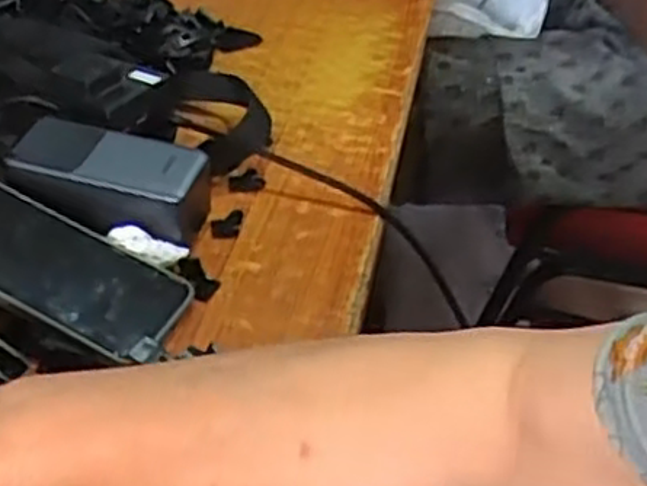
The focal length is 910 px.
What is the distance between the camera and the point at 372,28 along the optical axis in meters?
0.90

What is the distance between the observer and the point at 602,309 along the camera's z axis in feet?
3.88

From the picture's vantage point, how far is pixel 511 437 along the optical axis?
0.37m

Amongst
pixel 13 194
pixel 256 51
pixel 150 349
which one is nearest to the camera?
pixel 150 349

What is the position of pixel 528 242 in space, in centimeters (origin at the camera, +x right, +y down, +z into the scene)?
(23.6, -0.3, 112.0)

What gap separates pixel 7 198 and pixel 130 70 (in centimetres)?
17.2

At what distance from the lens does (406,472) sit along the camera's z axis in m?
0.38

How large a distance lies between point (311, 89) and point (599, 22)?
19.45 inches

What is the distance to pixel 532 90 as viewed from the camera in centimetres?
103.9

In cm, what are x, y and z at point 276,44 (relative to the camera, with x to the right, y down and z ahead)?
(-4.4, -18.9, 85.7)

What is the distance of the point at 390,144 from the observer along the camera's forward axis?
0.72 m

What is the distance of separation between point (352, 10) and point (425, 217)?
1.139ft

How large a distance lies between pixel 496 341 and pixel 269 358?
9.4 centimetres

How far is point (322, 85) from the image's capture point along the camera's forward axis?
795 millimetres

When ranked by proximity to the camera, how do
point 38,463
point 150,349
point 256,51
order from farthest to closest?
point 256,51 → point 150,349 → point 38,463

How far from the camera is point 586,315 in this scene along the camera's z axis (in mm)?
1190

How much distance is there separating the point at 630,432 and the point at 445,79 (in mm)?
775

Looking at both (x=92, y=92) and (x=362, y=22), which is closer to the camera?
(x=92, y=92)

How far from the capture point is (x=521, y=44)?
105.8cm

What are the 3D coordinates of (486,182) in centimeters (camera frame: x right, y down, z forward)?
(19.2, -7.5, 113.8)

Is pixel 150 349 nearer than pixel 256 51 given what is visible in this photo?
Yes

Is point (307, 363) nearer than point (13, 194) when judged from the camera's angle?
Yes

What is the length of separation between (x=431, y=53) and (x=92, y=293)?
0.67 meters
